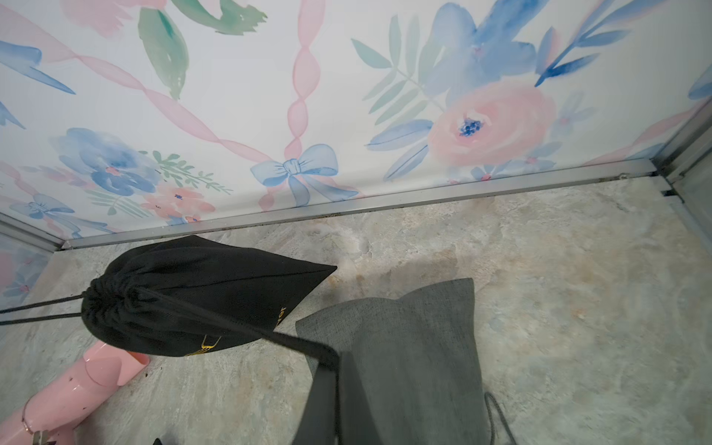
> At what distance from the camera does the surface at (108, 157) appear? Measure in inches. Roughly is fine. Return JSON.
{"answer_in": 14}
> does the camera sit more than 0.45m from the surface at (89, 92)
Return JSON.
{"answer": false}
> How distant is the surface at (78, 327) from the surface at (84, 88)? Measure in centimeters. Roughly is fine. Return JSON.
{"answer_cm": 41}
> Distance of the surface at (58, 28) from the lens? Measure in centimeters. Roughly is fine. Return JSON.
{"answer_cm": 22}
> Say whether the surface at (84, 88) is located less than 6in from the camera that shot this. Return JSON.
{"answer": false}
